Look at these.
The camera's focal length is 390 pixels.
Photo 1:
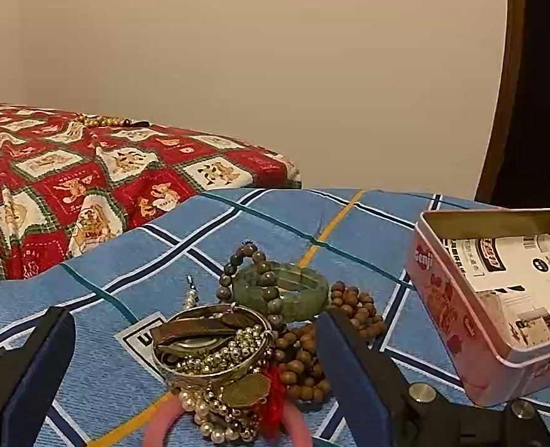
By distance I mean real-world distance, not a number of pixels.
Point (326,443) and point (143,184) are 1 ft apart.
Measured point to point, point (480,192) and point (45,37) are 7 ft apart.
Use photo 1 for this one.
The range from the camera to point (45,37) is 5 ft.
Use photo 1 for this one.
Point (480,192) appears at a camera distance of 4 ft.
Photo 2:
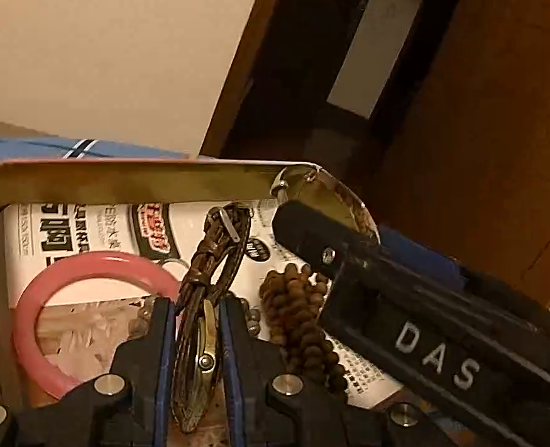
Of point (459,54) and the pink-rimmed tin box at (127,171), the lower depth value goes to the pink-rimmed tin box at (127,171).
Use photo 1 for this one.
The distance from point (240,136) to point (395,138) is 2 ft.
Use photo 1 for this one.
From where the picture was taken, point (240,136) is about 5 ft away.
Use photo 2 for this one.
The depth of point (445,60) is 4 ft.
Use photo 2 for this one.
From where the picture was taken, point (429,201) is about 4 ft away.
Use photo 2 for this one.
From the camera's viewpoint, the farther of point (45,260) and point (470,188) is point (470,188).
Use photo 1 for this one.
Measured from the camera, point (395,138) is 4 ft away.
